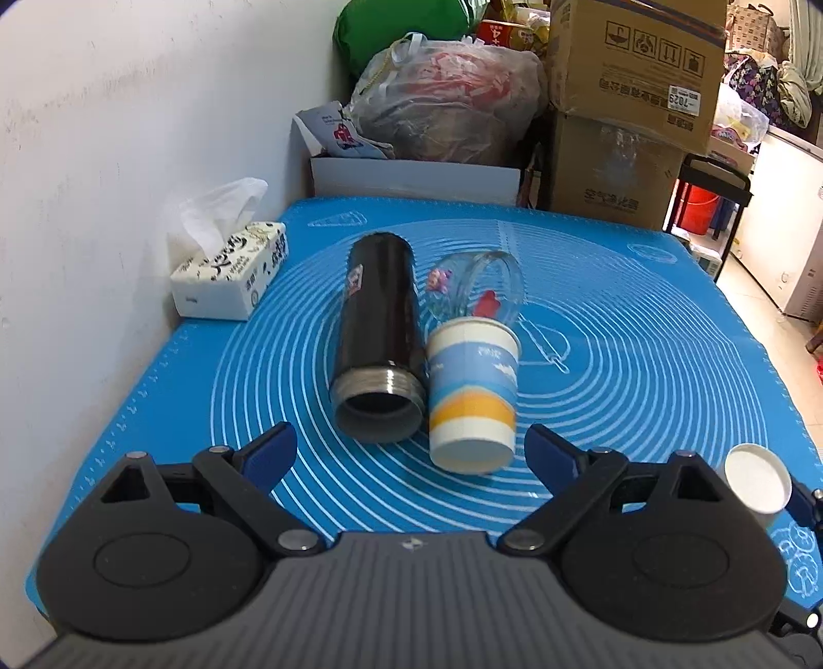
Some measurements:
Please work out how wide the black cylinder at (378, 382) is.
5.6 centimetres.
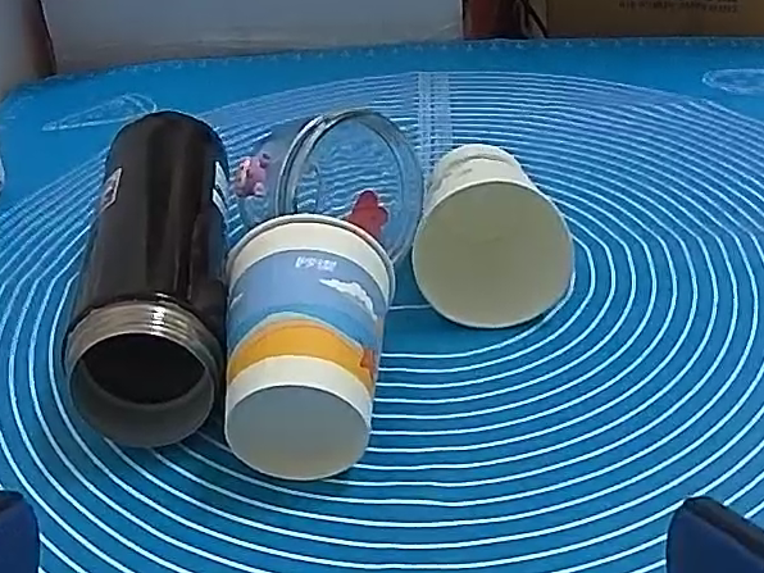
Please work out how wide the white paper cup at (308, 285) is.
5.4 centimetres.
